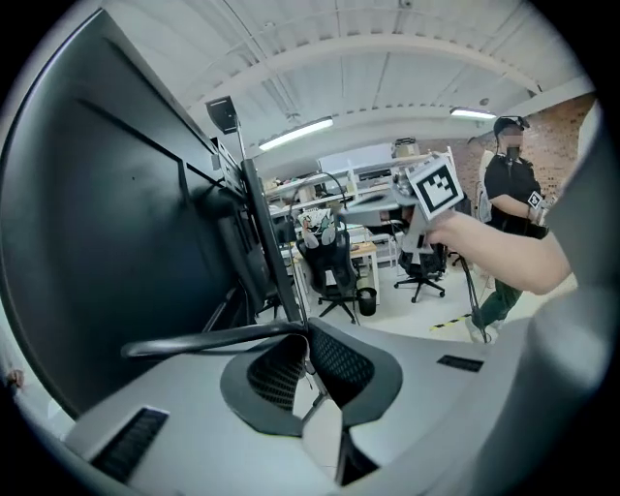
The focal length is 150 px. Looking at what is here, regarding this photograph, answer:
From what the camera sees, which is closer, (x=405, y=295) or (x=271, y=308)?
(x=405, y=295)

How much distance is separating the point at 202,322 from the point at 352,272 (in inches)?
56.22

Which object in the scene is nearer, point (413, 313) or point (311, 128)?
point (413, 313)

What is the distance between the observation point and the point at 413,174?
15.7 cm

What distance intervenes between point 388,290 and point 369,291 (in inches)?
21.20

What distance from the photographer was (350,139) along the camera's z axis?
2.590 meters

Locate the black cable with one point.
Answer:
(195, 340)

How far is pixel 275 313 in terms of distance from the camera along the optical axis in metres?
1.836

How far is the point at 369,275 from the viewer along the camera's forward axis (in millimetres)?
2235

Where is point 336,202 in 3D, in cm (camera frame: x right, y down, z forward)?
(53.5, -73.3, 248.9)

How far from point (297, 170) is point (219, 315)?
148.06 inches

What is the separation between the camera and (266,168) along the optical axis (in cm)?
308.9

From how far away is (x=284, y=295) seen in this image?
0.538m

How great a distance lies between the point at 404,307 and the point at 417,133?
3428 millimetres

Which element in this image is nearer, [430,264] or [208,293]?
[208,293]

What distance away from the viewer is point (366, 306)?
1.495 metres

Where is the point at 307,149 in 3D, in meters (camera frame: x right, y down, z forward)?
(0.031, -2.045, 2.829)

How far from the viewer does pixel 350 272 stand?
145.5 cm
